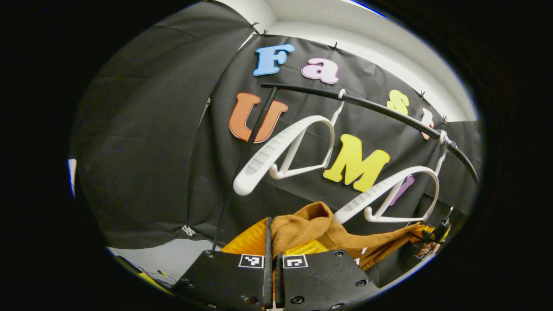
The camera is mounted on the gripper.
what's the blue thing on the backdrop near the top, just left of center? It's a blue letter F.
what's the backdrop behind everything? Black fabric curtain
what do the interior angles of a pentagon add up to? They add up to 540 degrees.
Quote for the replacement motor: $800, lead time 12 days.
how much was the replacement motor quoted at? The replacement motor was quoted at $800.
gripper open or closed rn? Closed, or nearly so
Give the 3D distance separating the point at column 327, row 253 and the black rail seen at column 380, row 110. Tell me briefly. 242mm
